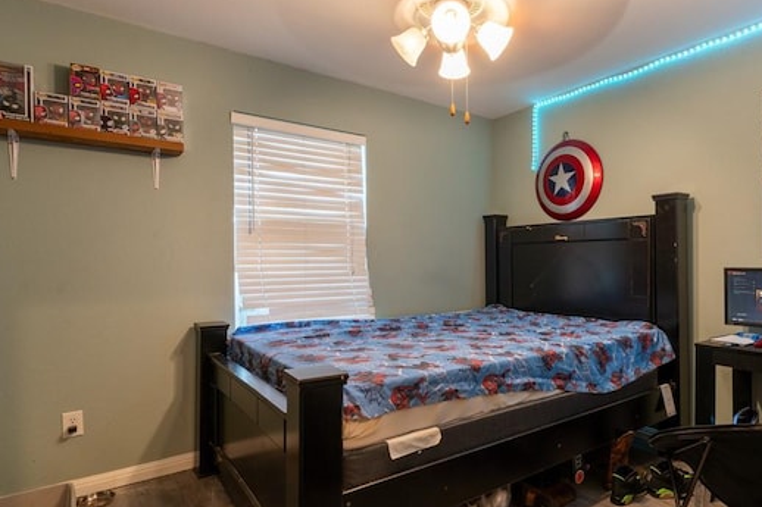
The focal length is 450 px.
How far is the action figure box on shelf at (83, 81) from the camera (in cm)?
221.1
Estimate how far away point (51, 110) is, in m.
2.139
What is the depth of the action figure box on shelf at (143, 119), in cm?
235.5
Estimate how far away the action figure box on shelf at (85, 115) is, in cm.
220.5
